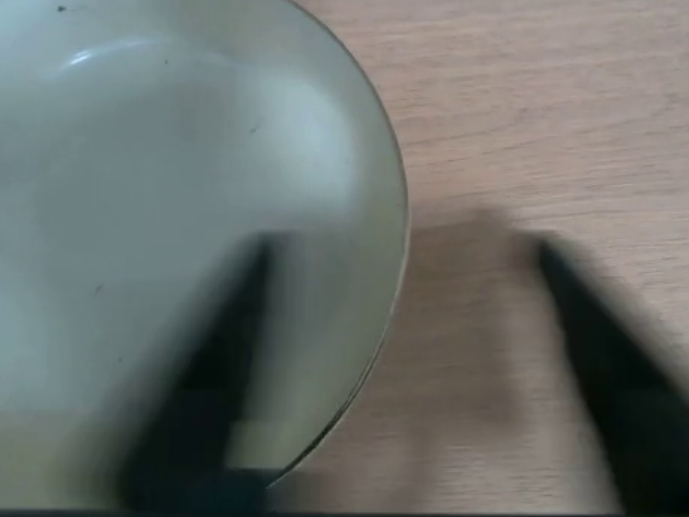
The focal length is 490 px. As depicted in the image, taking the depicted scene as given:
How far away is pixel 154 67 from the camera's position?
0.151m

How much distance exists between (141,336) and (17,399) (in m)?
0.037

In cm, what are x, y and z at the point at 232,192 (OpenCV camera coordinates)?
(-3.4, -2.0, 15.0)

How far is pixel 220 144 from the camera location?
0.150 metres

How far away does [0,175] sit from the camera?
0.500 ft

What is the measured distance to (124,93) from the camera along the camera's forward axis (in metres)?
0.153

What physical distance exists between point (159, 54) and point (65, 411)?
109mm

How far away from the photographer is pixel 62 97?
5.99 inches

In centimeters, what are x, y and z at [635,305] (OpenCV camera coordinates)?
(8.4, 1.3, 13.4)

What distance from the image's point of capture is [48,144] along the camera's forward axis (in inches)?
6.07

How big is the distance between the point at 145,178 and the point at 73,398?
0.222ft

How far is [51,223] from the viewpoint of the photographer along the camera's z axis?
153 mm

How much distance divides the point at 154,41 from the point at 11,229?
0.236 ft

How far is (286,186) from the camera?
0.146 meters
